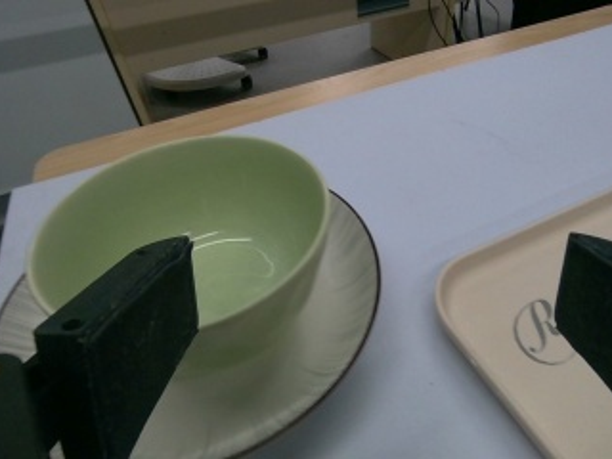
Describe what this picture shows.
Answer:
A gripper with dark fingers is over a table with a white surface, where a light green bowl sits on a pale, dark-rimmed plate beside a beige tray.
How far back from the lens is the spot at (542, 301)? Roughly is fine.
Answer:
204 mm
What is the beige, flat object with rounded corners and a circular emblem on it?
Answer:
It is a tray.
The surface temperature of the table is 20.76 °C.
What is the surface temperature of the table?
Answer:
20.76 °C
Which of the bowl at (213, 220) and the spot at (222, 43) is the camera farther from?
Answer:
the spot at (222, 43)
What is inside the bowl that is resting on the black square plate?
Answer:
The plate is not black and square but pale and round with a dark rim, and the bowl on it looks empty.
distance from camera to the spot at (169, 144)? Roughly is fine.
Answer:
211 mm
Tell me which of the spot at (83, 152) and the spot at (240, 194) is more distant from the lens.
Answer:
the spot at (83, 152)
